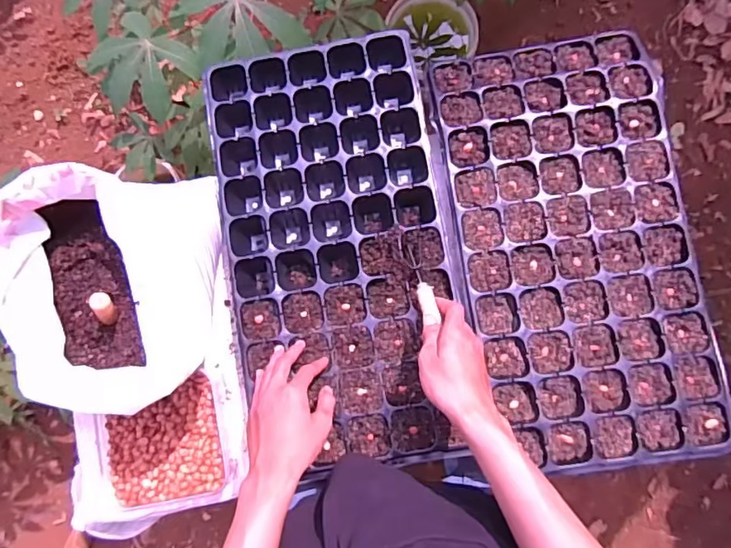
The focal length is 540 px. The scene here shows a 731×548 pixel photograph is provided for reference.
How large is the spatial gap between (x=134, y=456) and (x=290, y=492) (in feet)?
0.833

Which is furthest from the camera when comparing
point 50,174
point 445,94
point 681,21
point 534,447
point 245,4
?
point 681,21

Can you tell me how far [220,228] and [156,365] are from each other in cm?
20.6

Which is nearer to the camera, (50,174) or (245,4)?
(50,174)

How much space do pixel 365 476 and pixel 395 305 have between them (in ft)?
0.649

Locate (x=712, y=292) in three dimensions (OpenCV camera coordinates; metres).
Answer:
(0.913, 0.049, 1.471)

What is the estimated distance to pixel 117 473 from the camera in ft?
2.102

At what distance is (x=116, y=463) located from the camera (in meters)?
0.643

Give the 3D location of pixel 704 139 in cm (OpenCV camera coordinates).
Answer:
(89.6, -35.6, 147.5)

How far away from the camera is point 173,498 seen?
0.637 m

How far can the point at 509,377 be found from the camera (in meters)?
0.649

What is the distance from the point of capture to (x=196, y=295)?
55.1 centimetres

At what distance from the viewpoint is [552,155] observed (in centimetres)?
67.9

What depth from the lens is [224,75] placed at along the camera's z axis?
728 mm

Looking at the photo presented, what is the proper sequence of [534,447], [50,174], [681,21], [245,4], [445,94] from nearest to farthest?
[50,174] → [534,447] → [445,94] → [245,4] → [681,21]

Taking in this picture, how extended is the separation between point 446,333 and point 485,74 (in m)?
0.356

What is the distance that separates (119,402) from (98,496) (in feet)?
0.734

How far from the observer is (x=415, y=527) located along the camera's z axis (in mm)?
484

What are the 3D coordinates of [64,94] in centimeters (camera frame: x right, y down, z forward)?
(-80.3, -47.9, 142.6)

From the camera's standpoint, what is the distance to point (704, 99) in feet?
4.856

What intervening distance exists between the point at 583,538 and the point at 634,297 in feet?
1.047

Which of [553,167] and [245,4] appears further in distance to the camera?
[245,4]
